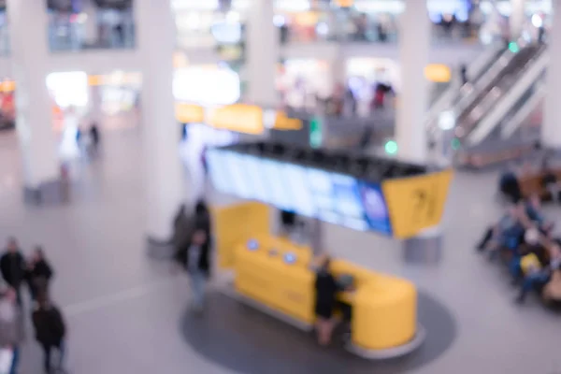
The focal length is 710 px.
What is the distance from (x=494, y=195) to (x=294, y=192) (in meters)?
9.00

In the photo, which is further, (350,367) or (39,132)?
(39,132)

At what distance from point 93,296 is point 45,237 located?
3.74 meters

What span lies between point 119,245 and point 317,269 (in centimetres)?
569

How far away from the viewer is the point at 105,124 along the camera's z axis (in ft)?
107

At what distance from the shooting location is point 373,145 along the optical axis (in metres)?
26.5

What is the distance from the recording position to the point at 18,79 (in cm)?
1708

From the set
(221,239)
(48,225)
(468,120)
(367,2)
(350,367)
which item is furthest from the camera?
(367,2)

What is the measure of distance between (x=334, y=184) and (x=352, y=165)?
113 cm

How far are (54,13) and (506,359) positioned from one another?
637 inches

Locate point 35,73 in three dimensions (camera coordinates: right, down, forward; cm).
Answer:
(-581, -269, 1684)

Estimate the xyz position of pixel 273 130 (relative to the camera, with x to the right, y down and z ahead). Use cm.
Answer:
(-20, -165, 2075)

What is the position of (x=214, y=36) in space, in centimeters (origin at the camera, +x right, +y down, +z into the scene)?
(-293, -667, 3164)

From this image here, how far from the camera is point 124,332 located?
10.0m

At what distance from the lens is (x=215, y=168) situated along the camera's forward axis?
39.5 feet

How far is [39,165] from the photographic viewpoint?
684 inches

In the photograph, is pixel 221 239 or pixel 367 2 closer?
pixel 221 239

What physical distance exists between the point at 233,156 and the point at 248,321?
2726 millimetres

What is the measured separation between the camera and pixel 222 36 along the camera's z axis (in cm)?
3150

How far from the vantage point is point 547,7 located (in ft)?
109

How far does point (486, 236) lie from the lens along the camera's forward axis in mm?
13195

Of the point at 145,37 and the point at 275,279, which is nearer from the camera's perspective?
the point at 275,279

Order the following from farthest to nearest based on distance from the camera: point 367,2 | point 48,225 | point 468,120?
point 367,2
point 468,120
point 48,225
